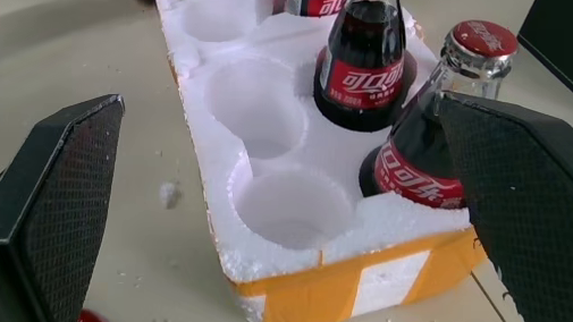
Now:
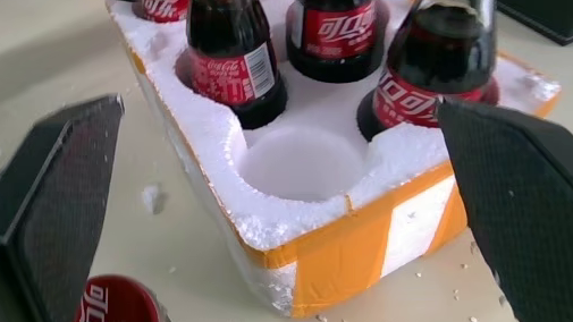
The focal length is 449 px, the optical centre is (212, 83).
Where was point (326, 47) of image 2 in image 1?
[347, 95]
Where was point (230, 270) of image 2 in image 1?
[222, 276]
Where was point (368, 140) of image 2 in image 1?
[362, 195]
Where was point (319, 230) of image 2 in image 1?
[288, 276]
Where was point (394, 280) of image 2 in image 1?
[364, 321]
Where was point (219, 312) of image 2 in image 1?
[204, 310]
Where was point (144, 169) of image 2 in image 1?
[167, 166]
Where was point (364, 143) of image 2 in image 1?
[358, 198]
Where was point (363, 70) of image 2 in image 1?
[380, 122]
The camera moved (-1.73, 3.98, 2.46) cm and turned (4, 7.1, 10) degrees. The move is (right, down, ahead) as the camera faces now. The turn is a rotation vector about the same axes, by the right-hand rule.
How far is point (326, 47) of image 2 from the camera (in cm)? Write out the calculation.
Match in image 1: (347, 95)
Lens distortion: small
With the camera's turn undone = (347, 95) rotated by (-4, -7.1, -10) degrees = (291, 107)
Shift in y = 107 - 47 = 60 px
Pixels from centre = 107 - 83 = 24 px
Depth = (focal length · move down - pixels from centre · move ahead) / shift = (449 · 3.98 - 24 · 2.46) / 60 = (1787.02 - 59.04) / 60 = 1727.98 / 60 = 28.8 cm
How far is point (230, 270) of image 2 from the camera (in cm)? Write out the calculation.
Match in image 1: (222, 276)
Lens distortion: small
With the camera's turn undone = (222, 276) rotated by (-4, -7.1, -10) degrees = (203, 314)
Shift in y = 314 - 270 = 44 px
Pixels from centre = 314 - 83 = 231 px
Depth = (focal length · move down - pixels from centre · move ahead) / shift = (449 · 3.98 - 231 · 2.46) / 44 = (1787.02 - 568.26) / 44 = 1218.76 / 44 = 27.7 cm
